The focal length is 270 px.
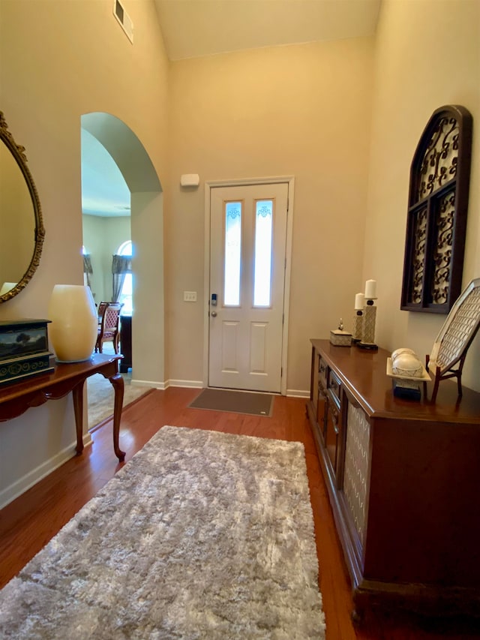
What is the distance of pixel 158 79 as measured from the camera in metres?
2.81

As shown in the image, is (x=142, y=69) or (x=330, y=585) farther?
(x=142, y=69)

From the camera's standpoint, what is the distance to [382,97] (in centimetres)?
240

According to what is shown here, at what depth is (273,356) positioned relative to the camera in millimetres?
3072

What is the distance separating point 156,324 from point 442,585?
9.57 ft

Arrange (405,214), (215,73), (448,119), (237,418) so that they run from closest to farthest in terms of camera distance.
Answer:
(448,119) → (405,214) → (237,418) → (215,73)

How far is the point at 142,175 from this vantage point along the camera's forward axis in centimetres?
288

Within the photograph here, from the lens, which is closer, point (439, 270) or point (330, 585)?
point (330, 585)

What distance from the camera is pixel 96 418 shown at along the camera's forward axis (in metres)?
2.43

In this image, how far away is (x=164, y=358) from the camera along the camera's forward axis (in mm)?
3180

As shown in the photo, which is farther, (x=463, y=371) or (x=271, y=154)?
(x=271, y=154)

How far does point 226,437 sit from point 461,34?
2.65 m

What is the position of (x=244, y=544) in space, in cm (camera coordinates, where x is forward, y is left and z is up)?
(120, -2, -99)

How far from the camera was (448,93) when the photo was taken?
4.56 feet

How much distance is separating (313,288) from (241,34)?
106 inches

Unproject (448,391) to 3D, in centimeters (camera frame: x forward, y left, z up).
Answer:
(106, -82, -28)

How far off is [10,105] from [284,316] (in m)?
2.55

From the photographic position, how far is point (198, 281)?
3160mm

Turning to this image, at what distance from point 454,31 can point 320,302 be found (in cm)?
204

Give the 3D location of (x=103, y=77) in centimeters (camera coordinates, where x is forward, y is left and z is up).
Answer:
(202, 102, 180)

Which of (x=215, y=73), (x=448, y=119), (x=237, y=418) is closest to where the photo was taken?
(x=448, y=119)

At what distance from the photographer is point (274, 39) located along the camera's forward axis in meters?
2.76

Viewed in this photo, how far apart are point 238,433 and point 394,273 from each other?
1.74 metres
